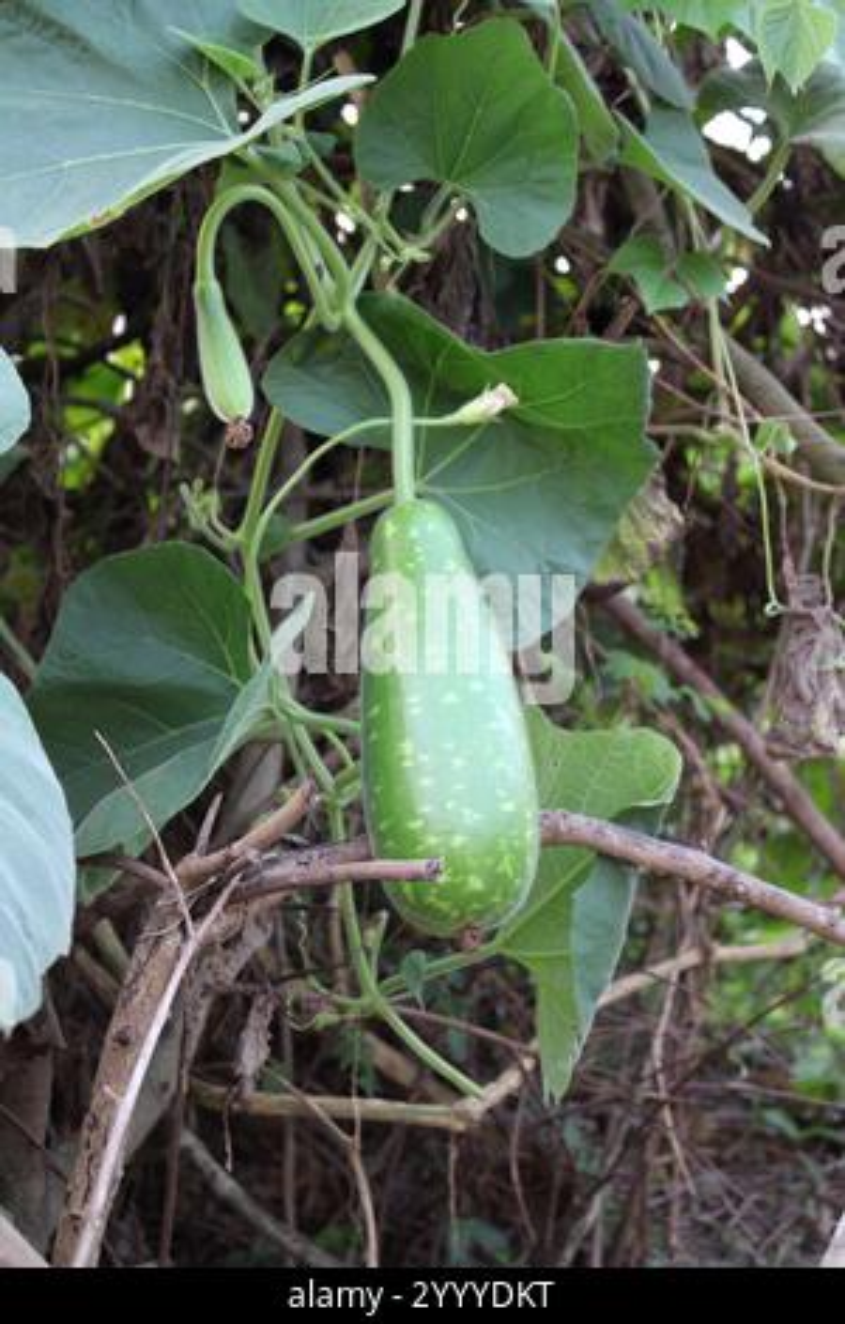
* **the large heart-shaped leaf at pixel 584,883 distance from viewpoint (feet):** 5.6
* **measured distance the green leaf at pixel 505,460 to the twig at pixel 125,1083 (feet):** 1.6
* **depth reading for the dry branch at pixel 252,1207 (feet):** 7.4
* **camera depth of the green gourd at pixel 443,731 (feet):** 4.9
